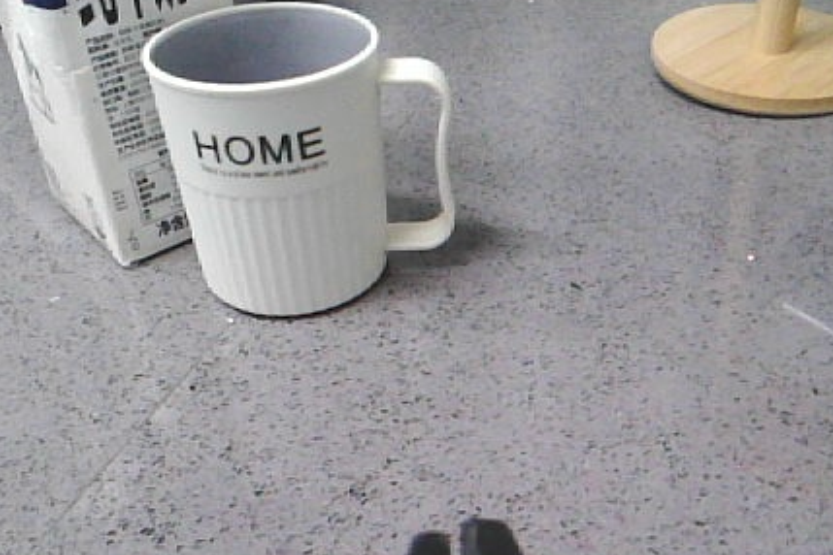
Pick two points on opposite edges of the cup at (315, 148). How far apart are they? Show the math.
Physical size ≈ 11.1 cm
Edge pixels: (275, 3), (356, 297)
Size in the image = √((356 − 275)² + (297 − 3)²) = 305 px
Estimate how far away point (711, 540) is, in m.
0.27
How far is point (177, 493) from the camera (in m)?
0.29
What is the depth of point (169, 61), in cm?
32.6
